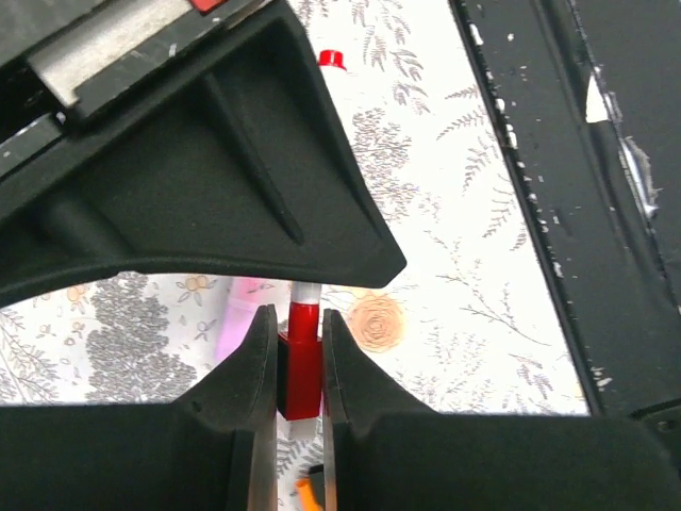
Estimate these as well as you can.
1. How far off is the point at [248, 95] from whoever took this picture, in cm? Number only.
10.5
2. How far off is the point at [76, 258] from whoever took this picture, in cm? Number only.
8.8
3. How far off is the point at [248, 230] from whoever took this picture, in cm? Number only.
11.3
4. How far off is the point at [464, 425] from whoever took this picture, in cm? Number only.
3.4
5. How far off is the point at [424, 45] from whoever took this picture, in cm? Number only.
31.0
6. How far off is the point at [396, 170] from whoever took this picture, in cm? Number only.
31.3
